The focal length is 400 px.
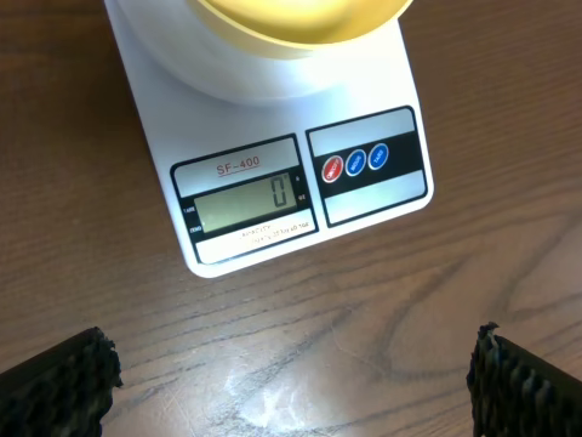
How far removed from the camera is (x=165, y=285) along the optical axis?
0.216m

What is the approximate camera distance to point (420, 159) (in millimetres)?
232

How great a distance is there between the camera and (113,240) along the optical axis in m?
0.209

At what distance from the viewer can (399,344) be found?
25.1cm

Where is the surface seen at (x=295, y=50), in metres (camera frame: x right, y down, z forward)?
(0.002, -0.064, 0.149)

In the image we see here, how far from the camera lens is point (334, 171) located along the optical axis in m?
0.219

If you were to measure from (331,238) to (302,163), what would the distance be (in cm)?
4.5

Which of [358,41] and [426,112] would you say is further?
[426,112]

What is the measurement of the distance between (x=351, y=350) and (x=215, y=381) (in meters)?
0.083

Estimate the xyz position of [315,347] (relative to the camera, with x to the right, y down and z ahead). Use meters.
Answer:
(0.015, 0.078, 0.237)

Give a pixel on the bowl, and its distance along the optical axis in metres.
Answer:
(298, 28), 0.188 metres

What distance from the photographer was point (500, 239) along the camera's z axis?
269 mm

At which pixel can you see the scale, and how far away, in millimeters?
(154, 84), 191 millimeters

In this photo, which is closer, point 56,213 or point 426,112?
point 56,213

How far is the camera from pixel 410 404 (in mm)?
253

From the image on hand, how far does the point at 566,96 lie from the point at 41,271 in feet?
1.174

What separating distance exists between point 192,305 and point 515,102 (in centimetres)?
25.4

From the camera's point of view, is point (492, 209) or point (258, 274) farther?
point (492, 209)

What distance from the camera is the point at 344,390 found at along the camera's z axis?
24.2 cm
